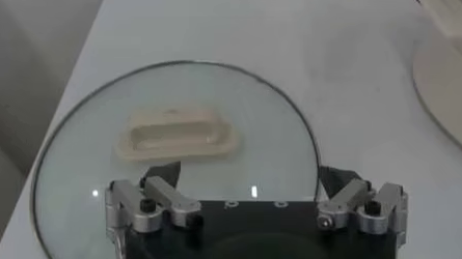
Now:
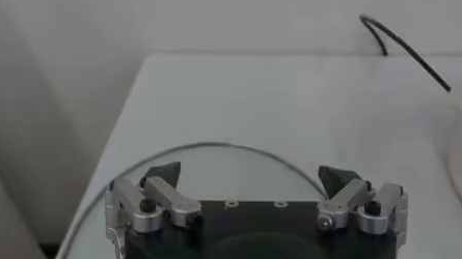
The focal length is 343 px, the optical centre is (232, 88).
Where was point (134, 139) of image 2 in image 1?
[100, 63]
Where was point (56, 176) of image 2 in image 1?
[35, 115]
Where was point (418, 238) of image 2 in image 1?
[378, 137]
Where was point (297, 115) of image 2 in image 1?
[266, 32]
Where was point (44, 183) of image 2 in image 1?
[24, 123]
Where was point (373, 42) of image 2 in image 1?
out of view
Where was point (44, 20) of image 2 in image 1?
out of view
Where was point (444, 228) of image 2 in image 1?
[404, 127]
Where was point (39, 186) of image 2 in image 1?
[20, 126]
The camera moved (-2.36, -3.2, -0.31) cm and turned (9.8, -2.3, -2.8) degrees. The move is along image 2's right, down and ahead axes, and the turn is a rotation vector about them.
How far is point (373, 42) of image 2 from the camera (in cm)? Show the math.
In image 1: out of view, so can't triangulate
Depth by eye ≈ 62.0 cm
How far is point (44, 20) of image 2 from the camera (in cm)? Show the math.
In image 1: out of view, so can't triangulate
Depth by eye ≈ 58.8 cm
